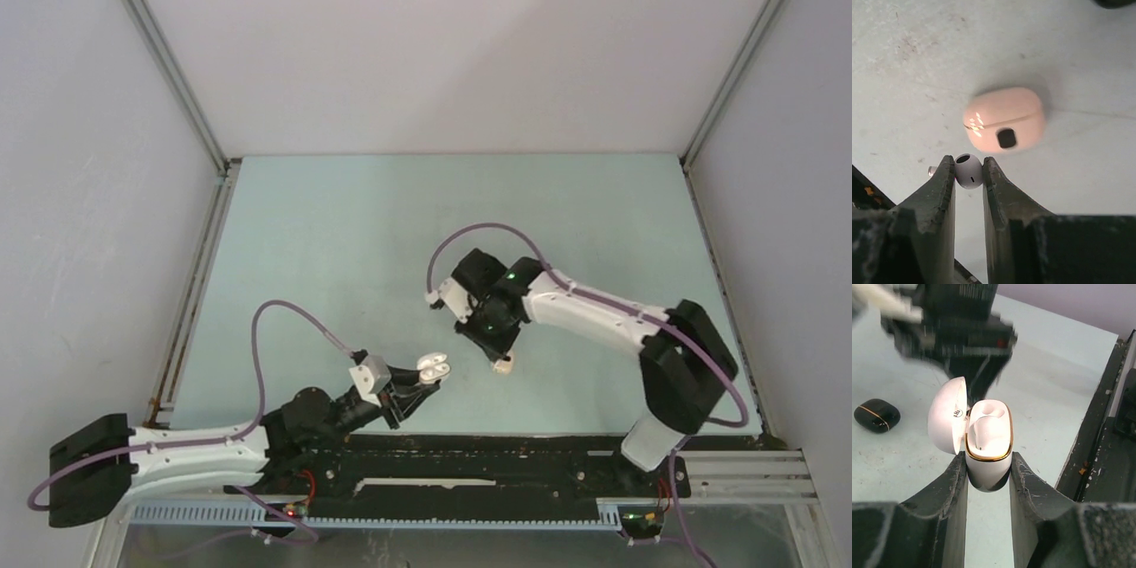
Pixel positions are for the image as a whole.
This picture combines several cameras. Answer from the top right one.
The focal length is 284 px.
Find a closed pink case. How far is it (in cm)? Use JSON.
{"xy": [1004, 119], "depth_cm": 18.1}
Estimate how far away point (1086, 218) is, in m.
0.03
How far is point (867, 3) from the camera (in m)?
0.16
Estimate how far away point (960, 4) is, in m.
0.16
